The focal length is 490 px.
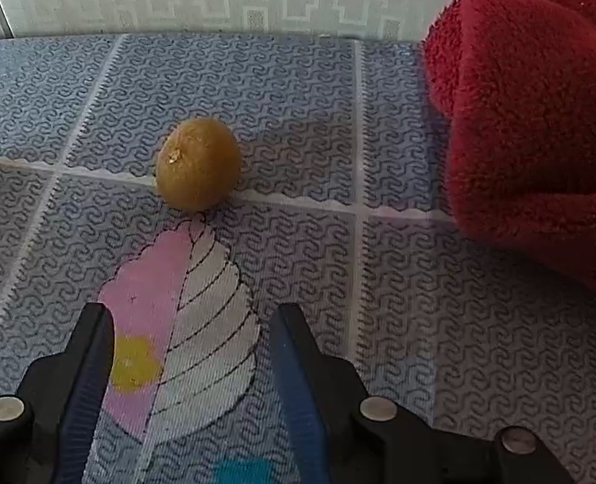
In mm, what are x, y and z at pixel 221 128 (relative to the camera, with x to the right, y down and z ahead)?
(-22, -34, 140)

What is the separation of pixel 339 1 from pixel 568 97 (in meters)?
0.118

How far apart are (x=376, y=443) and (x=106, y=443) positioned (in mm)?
72

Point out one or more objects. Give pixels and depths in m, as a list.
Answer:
- small yellow fruit (198,162): 0.135 m

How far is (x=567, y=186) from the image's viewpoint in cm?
11.3

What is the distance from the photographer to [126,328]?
129 millimetres

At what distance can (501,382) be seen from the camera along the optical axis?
0.127m

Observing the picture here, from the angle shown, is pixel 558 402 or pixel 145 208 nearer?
pixel 558 402

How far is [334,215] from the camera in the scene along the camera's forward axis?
0.152m

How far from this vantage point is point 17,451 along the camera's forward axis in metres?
0.063

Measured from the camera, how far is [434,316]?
136 millimetres

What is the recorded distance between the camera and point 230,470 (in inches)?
4.40

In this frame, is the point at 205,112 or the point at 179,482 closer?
the point at 179,482

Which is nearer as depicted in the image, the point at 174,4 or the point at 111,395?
the point at 111,395

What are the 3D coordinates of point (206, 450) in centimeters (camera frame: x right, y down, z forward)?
(-2.1, 5.3, 11.4)

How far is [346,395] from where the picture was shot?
89 millimetres

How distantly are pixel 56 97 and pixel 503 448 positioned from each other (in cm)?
19.0

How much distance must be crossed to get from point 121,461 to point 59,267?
6.3 cm
